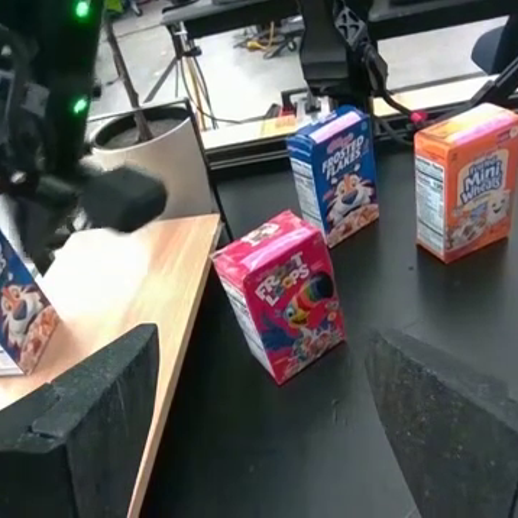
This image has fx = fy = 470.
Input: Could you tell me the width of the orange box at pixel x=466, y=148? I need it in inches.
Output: 3.3 in
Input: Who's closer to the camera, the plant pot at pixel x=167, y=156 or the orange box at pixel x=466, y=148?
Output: The orange box
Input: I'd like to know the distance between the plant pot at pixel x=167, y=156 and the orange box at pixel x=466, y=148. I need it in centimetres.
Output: 29.1 cm
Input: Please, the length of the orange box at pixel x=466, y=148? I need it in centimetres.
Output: 12.7 cm
